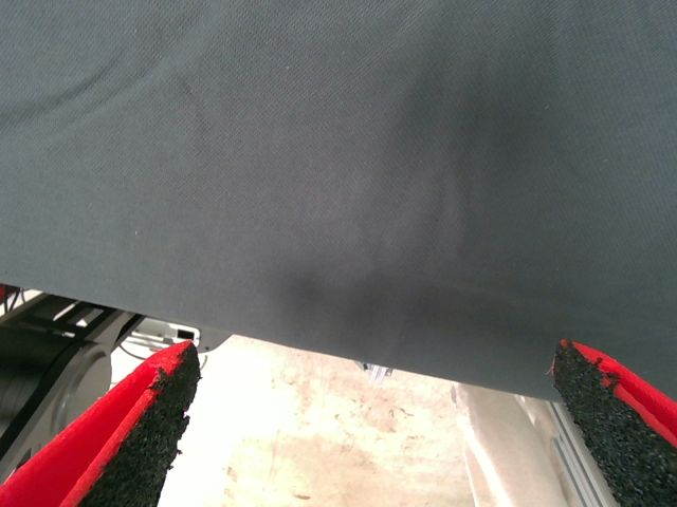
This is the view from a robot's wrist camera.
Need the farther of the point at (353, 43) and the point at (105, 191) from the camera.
It would be the point at (105, 191).
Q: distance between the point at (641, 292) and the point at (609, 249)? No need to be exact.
The distance is about 26 millimetres.
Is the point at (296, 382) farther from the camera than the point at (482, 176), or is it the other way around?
I think the point at (296, 382).
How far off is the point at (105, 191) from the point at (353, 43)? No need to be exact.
Just about 94 millimetres.
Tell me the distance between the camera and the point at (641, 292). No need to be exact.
Around 152 millimetres.
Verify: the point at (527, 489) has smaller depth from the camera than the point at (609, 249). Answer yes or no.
No.
